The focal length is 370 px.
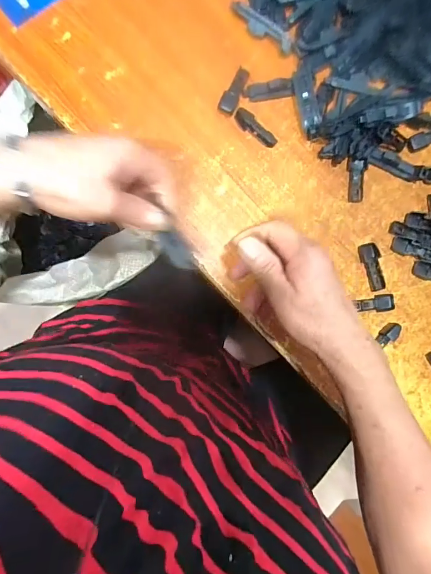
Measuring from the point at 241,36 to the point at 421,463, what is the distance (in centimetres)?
42.4

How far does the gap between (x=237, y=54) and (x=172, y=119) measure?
9.9 cm

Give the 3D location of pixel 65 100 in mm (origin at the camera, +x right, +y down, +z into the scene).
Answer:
(-149, -186, 370)

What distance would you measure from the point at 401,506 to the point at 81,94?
1.481 ft

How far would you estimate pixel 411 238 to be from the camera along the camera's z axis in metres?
0.399

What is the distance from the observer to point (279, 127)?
39.5 centimetres

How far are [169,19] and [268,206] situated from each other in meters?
0.216

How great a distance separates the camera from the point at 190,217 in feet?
1.240

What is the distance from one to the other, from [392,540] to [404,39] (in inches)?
18.29

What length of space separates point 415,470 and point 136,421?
0.197m

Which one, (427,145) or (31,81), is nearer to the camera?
(31,81)

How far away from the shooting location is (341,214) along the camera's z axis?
39.8 centimetres

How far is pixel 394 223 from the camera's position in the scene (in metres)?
0.401

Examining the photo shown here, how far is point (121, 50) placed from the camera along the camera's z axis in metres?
0.379

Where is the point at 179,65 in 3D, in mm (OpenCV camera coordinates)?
(-37, -226, 380)

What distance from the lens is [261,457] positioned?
25.6 cm

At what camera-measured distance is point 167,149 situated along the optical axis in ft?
1.243

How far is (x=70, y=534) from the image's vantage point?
0.139 meters

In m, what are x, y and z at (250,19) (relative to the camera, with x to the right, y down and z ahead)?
(0.036, -0.279, 0.387)
